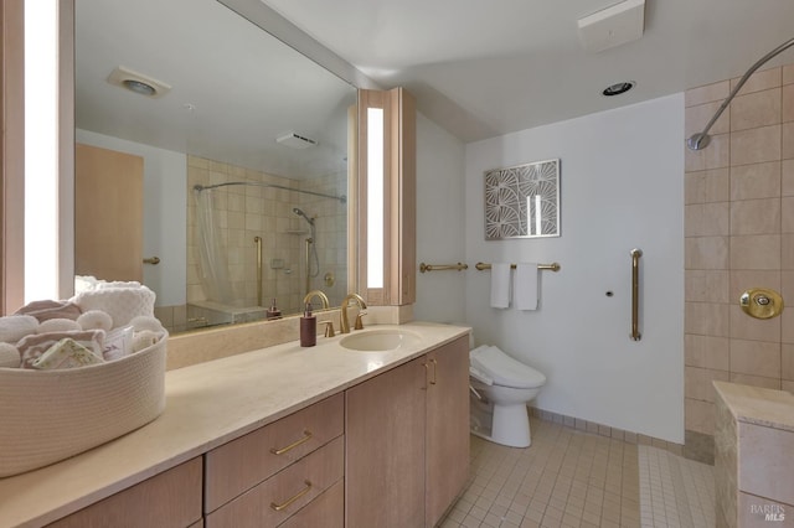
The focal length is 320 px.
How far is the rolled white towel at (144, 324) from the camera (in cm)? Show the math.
Endpoints: (127, 324), (163, 327)
True size ≈ 8.4 cm
Apparent size = sqrt((163 - 127)^2 + (327 - 324)^2) = 36 px
Depth = focal length * true size / apparent size = 320 * 8.4 / 36 = 74.7 cm
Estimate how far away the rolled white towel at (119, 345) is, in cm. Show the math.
Endpoints: (119, 328), (119, 359)
True size ≈ 6.4 cm
Apparent size = 359 - 328 = 31 px
Depth = focal length * true size / apparent size = 320 * 6.4 / 31 = 66.1 cm
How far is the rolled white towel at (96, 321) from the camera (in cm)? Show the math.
Endpoints: (76, 320), (112, 322)
True size ≈ 7.8 cm
Apparent size = sqrt((112 - 76)^2 + (322 - 320)^2) = 36 px
Depth = focal length * true size / apparent size = 320 * 7.8 / 36 = 69.3 cm
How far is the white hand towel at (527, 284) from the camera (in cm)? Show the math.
Endpoints: (526, 262), (526, 310)
True size ≈ 36.4 cm
Apparent size = 310 - 262 = 48 px
Depth = focal length * true size / apparent size = 320 * 36.4 / 48 = 242.7 cm
